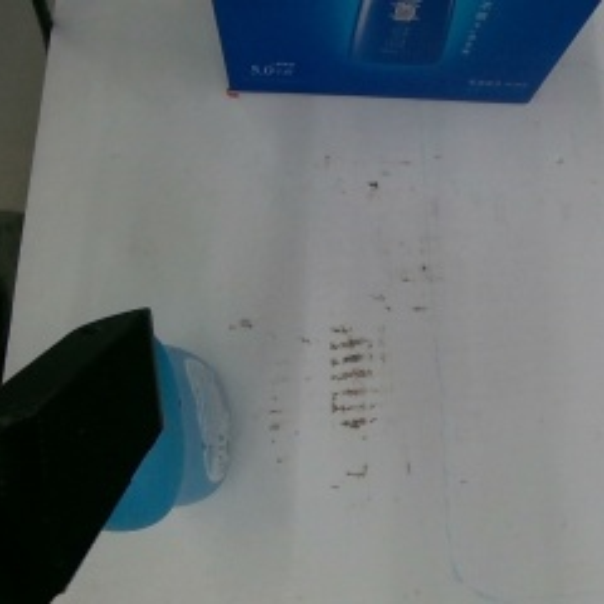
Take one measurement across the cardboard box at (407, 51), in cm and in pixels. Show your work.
Actual span ≈ 24.1 cm
Edge pixels: (225, 51), (562, 51)
Span in the image = 562 - 225 = 337 px
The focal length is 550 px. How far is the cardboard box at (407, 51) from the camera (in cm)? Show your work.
Depth = focal length · actual span / span in the image = 550 · 24.1 / 337 = 39.3 cm
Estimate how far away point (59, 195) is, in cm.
40.5
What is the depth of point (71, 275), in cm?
39.2
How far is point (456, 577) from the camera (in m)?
0.361
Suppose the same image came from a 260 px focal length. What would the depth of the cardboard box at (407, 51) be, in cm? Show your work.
Depth = focal length · actual span / span in the image = 260 · 24.1 / 337 = 18.6 cm
